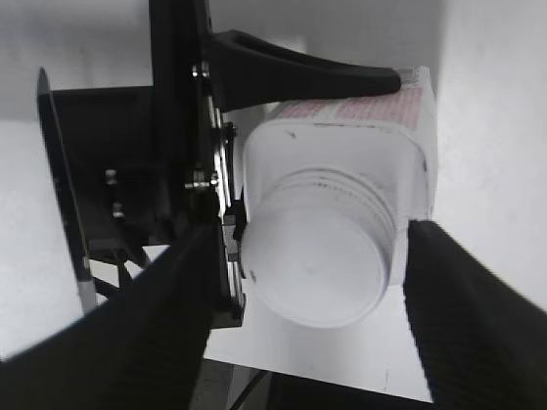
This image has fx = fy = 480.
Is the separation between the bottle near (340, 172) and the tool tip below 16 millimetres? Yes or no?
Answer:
No
